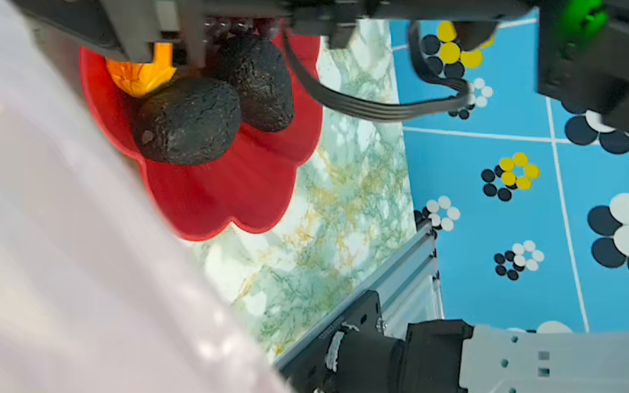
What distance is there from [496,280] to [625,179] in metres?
0.211

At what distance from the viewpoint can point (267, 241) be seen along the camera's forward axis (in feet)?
1.595

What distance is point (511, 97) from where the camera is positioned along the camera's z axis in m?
0.770

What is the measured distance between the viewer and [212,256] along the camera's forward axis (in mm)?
418

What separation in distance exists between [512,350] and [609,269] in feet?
1.265

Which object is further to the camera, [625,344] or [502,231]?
[502,231]

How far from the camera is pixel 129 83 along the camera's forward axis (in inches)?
11.97

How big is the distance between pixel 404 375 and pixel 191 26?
43.0cm

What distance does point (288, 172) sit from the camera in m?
0.428

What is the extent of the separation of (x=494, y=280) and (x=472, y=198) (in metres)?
0.113

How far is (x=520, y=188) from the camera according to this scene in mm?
796

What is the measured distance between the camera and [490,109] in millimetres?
786

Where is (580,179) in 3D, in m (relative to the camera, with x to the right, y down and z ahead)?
(0.332, -0.031, 0.758)

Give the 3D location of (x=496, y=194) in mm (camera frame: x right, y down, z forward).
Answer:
(248, -13, 813)

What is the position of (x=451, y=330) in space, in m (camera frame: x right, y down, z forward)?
(0.108, 0.099, 0.500)

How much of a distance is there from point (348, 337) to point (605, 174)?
40.4 cm

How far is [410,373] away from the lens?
0.504 m

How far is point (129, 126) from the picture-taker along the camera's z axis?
30.8cm

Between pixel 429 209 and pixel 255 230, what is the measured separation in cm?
52.8
